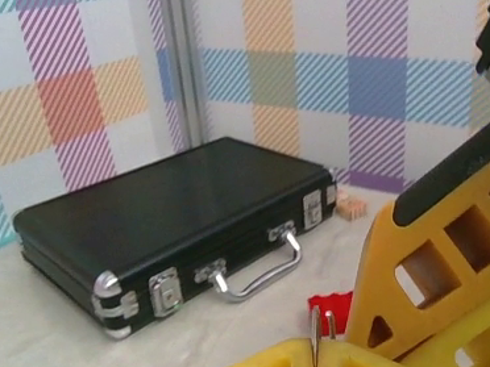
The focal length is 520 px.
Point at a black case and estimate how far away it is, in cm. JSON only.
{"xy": [132, 245], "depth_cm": 46.6}
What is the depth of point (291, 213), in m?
0.56
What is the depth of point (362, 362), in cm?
8.1
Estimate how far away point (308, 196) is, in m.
0.58
